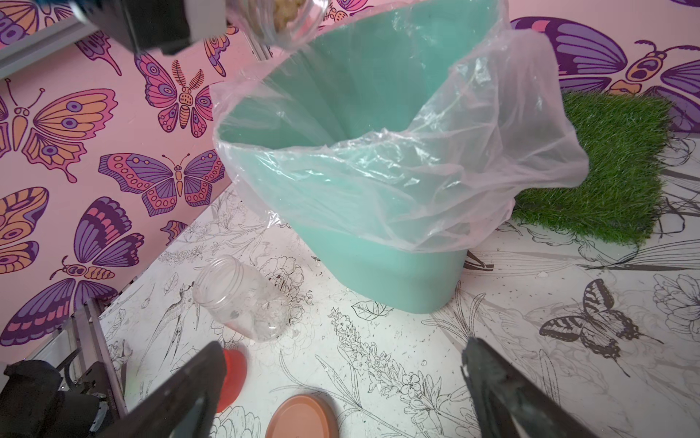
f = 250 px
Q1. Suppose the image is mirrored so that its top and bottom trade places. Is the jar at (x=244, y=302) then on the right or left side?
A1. Left.

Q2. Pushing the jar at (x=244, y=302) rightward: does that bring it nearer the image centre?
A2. Yes.

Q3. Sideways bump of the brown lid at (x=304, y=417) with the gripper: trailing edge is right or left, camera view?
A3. Right.

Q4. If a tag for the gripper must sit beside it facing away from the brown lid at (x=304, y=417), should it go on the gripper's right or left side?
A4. Right.

